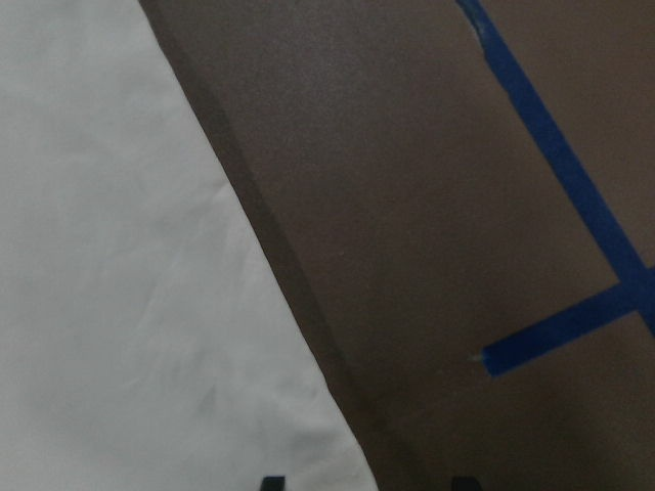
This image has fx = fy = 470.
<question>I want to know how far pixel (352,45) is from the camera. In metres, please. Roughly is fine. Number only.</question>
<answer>0.19</answer>
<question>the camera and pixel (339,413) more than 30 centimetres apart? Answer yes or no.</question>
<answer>No</answer>
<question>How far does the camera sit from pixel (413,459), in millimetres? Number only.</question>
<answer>158</answer>
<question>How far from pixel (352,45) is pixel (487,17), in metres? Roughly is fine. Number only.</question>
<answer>0.05</answer>
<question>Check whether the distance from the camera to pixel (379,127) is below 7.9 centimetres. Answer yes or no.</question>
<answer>No</answer>
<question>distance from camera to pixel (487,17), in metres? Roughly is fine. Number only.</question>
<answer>0.19</answer>
